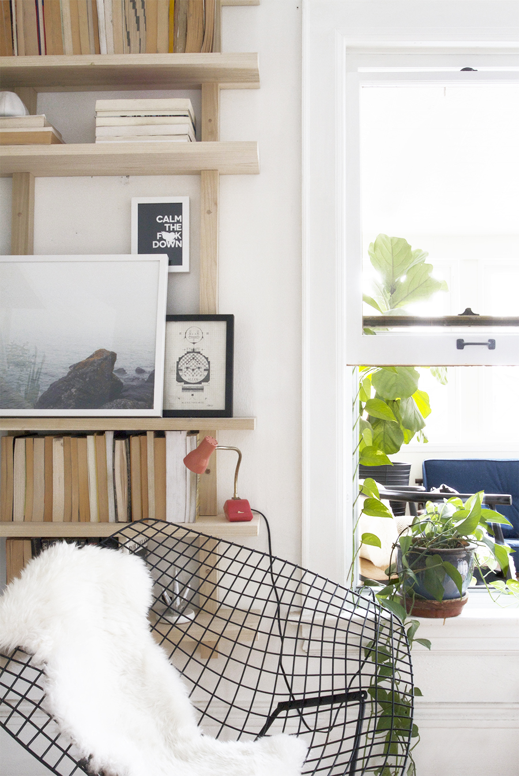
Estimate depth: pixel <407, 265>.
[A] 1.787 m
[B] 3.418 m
[A]

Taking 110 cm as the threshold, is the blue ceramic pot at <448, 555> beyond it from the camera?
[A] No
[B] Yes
[B]

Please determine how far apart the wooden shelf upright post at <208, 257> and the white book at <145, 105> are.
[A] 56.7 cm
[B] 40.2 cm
[B]

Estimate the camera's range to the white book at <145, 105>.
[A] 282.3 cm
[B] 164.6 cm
[B]

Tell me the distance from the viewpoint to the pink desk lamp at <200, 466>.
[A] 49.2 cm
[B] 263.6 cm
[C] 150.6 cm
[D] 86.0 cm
[C]

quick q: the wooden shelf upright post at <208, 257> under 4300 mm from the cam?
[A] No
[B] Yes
[B]

